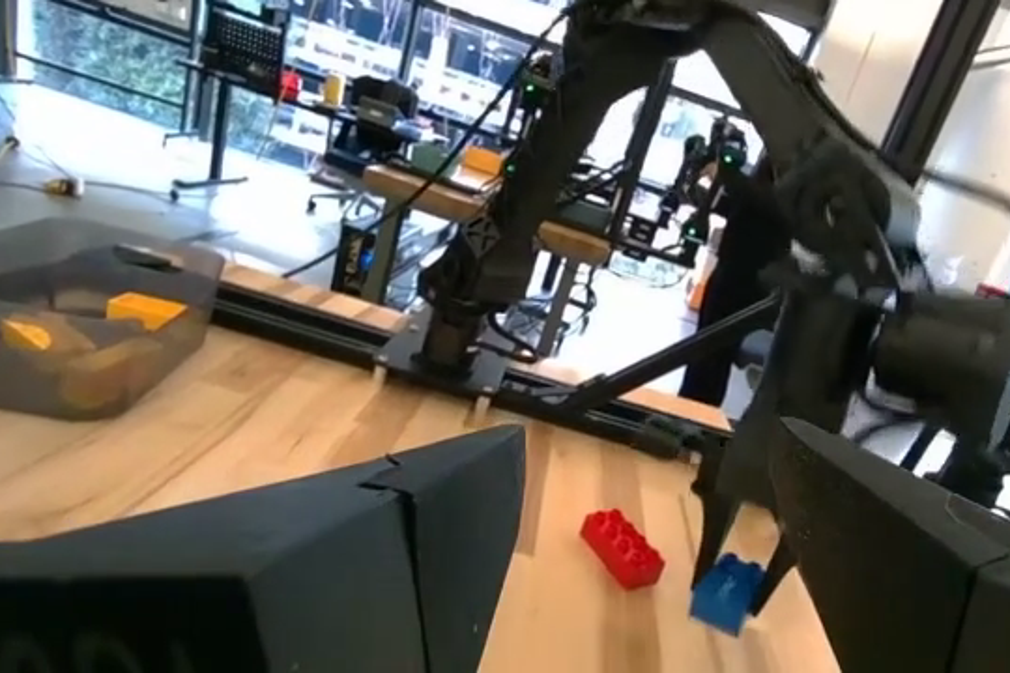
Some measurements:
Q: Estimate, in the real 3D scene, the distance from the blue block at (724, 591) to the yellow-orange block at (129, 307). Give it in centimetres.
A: 54.1
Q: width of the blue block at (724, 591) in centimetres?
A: 3.4
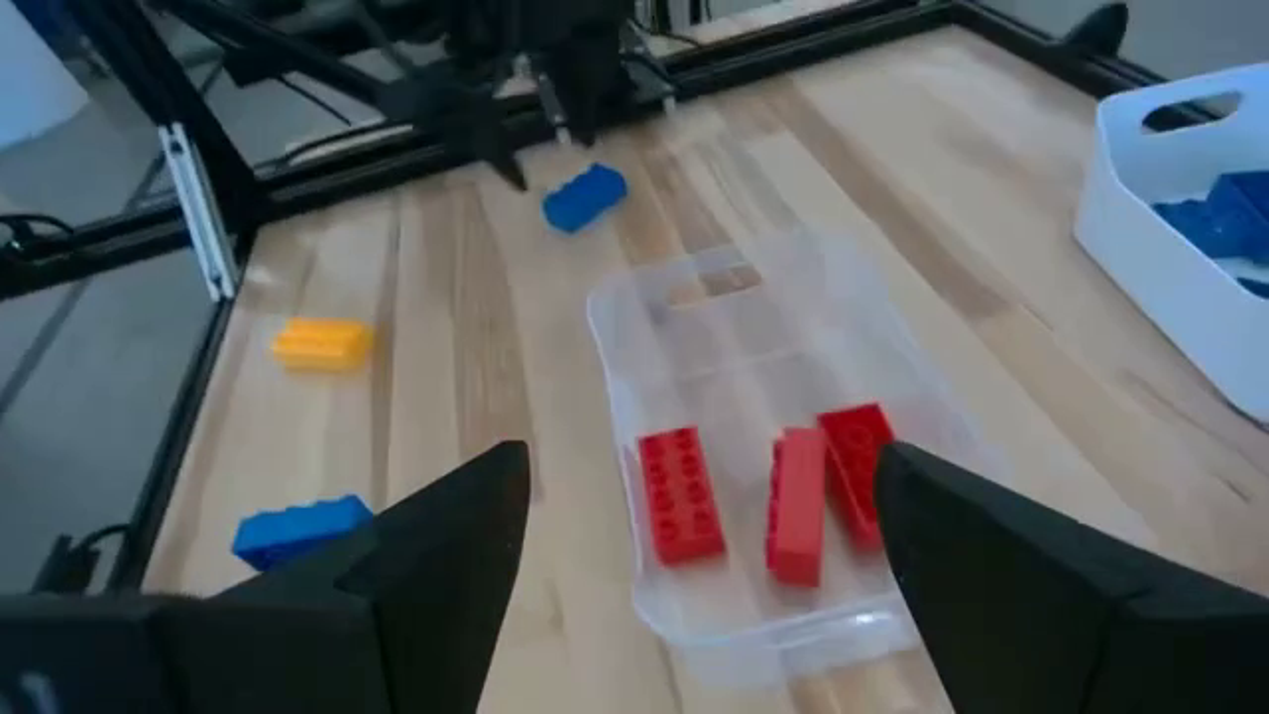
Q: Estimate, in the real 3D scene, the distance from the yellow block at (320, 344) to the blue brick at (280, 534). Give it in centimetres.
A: 15.8
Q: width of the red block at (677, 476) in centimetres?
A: 3.0
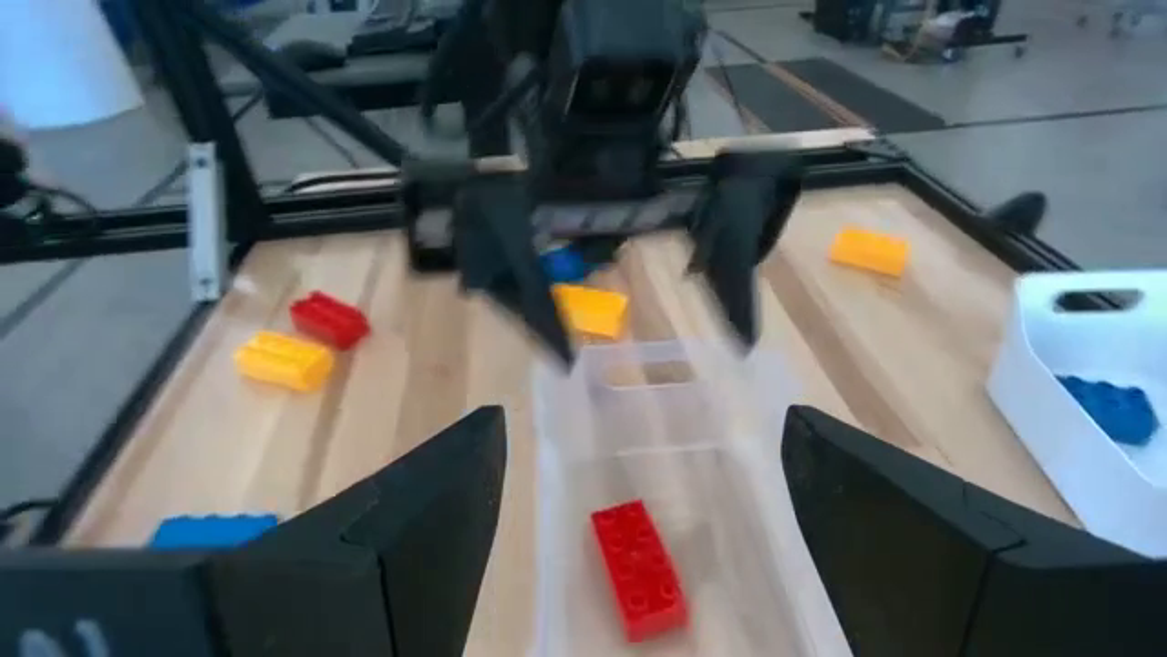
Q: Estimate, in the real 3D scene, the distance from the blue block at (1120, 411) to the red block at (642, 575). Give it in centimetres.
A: 31.6
